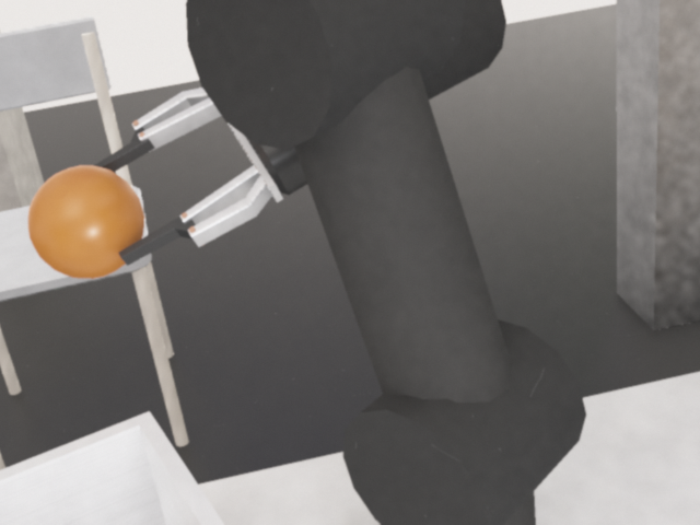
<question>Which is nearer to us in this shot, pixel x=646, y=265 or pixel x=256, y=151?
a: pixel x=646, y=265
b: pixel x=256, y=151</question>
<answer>b</answer>
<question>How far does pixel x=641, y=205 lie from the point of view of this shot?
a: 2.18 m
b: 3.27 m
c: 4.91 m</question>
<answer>a</answer>
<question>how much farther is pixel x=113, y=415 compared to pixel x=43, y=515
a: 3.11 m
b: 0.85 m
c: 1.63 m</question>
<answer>c</answer>
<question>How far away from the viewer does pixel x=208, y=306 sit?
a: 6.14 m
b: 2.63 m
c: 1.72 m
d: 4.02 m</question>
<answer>b</answer>
